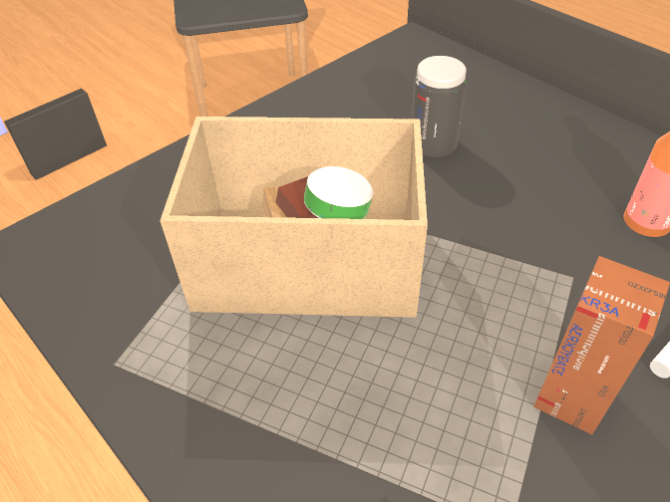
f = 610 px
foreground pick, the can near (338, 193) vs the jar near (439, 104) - the can
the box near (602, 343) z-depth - 58 cm
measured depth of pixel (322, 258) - 73 cm
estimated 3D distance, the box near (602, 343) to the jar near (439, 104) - 49 cm
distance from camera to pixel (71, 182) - 219 cm
